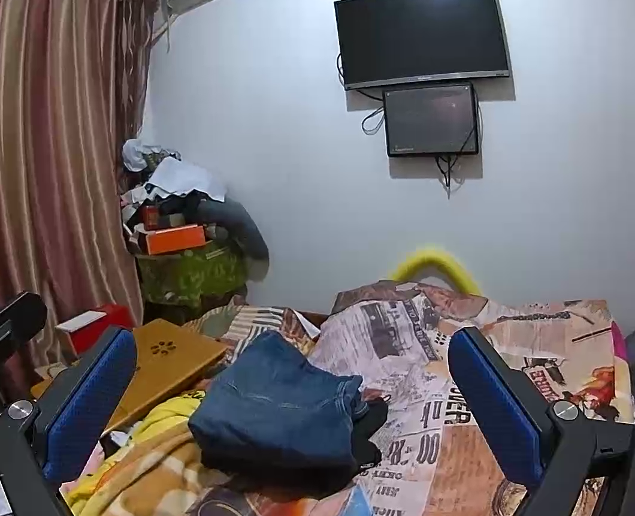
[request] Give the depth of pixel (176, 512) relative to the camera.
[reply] Roughly 0.452 m.
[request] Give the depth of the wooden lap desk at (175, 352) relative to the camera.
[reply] Roughly 0.956 m.
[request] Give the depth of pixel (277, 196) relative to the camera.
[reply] Roughly 1.856 m.
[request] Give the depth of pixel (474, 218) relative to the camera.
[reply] Roughly 1.474 m.
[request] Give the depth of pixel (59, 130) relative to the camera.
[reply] Roughly 1.452 m.
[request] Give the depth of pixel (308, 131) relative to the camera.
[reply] Roughly 1.684 m.
